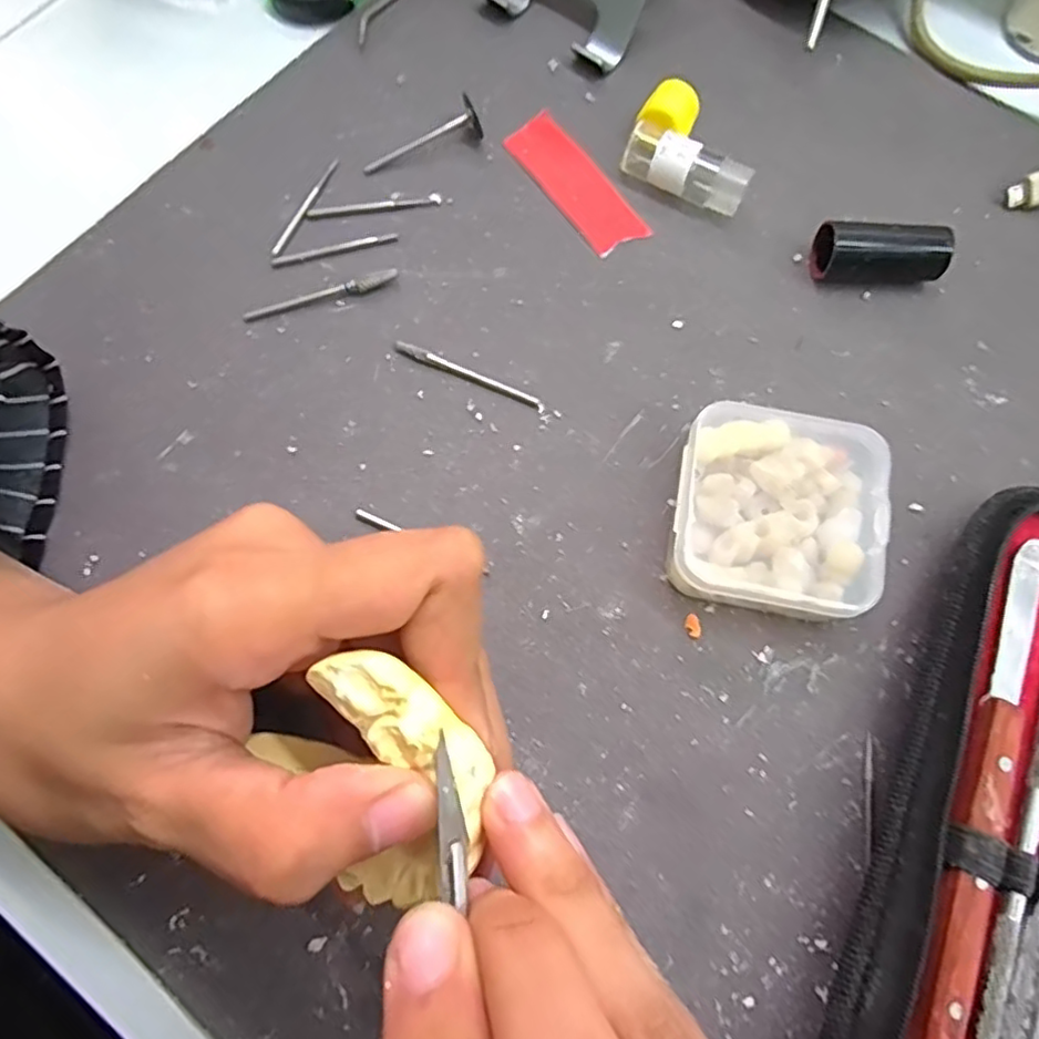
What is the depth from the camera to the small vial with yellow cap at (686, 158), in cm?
23.2
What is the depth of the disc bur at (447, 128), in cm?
23.7
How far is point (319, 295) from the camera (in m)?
0.219
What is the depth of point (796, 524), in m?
0.184
